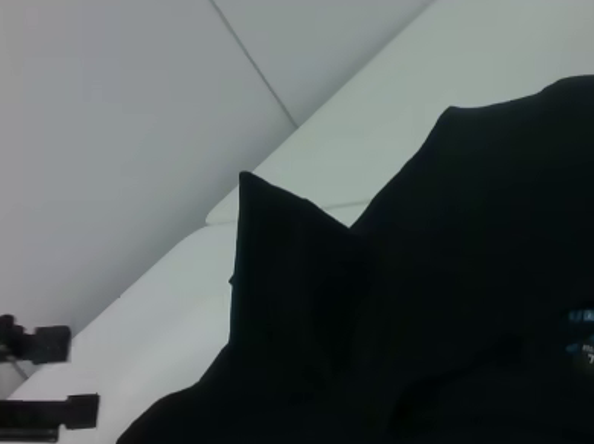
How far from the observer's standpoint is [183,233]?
974 mm

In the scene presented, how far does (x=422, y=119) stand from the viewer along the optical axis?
796 millimetres

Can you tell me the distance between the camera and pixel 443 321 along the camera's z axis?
1.611 feet

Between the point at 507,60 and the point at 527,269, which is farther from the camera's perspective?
the point at 507,60

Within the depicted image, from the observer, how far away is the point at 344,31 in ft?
3.554

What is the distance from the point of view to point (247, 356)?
540mm

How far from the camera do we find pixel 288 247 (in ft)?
1.718

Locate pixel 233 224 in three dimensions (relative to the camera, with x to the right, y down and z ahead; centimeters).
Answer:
(-5.9, 0.2, 87.0)

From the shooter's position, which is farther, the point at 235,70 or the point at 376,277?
the point at 235,70

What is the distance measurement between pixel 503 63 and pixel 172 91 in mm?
353

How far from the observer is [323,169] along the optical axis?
0.847 meters

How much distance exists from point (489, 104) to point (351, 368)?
310mm

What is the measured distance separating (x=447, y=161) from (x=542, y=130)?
3.15 inches

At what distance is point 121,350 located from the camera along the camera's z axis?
0.757m

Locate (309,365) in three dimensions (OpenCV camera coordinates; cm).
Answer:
(0.7, 8.1, 52.1)

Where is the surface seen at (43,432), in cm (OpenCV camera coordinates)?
(-14.5, 12.1, 54.4)

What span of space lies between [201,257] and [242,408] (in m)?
0.312

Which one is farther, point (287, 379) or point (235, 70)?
point (235, 70)

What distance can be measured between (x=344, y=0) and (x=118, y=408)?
60.6 cm

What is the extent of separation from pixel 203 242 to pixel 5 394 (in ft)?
0.749

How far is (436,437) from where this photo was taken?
410 millimetres

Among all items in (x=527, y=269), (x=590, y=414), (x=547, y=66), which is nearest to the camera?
(x=590, y=414)

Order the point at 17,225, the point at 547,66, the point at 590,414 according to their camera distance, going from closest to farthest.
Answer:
the point at 590,414, the point at 547,66, the point at 17,225
